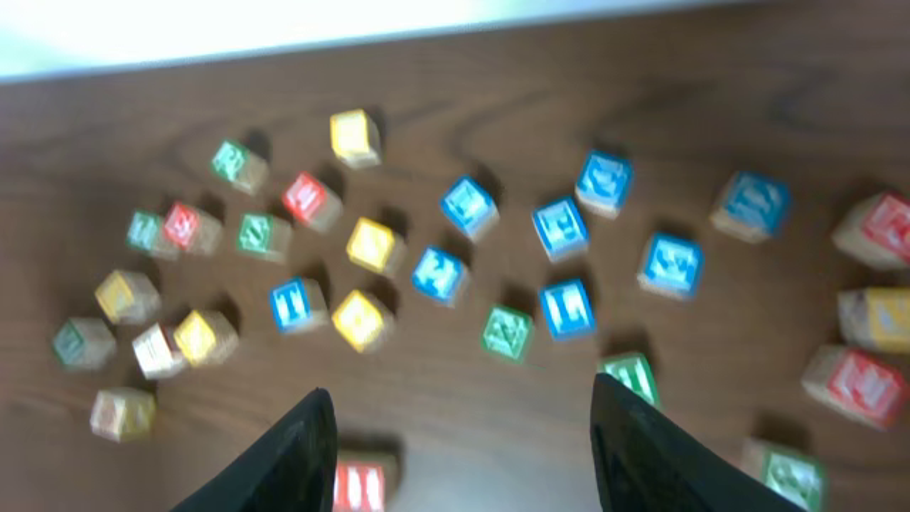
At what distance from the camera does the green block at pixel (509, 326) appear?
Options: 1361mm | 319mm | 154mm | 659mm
319mm
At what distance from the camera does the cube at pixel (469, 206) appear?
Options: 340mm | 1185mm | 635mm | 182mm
340mm
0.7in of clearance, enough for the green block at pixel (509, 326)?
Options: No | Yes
No
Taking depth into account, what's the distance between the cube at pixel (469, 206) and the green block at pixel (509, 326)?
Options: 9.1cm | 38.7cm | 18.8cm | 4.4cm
9.1cm
